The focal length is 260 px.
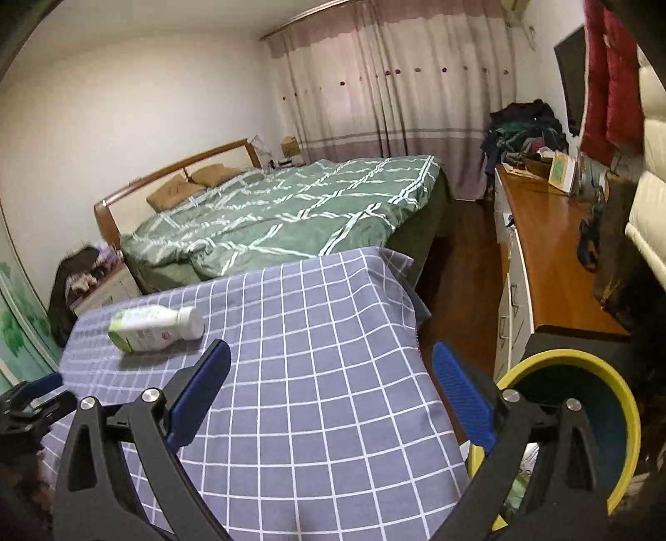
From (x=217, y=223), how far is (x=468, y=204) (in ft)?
7.880

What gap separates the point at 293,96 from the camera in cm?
271.6

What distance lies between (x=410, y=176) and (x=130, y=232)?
2.227 meters

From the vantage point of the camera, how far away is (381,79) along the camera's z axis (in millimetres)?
2144

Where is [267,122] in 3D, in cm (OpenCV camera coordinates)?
(-83.3, -198.4, 290.0)

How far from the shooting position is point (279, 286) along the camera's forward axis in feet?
1.029

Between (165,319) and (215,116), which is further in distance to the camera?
(215,116)

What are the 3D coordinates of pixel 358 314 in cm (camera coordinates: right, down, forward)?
(2.8, 4.3, 25.4)

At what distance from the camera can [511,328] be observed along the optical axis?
24.15 inches

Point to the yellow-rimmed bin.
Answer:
(624, 420)

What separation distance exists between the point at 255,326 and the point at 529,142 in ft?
6.508

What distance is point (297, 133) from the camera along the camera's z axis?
2992mm

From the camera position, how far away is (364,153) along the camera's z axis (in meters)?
2.737

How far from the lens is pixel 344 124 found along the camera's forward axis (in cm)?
265.4

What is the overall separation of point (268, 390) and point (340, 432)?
0.256ft

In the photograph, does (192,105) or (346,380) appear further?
(192,105)

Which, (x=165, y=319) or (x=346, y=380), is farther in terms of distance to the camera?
(x=165, y=319)

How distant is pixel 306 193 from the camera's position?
56.03 inches
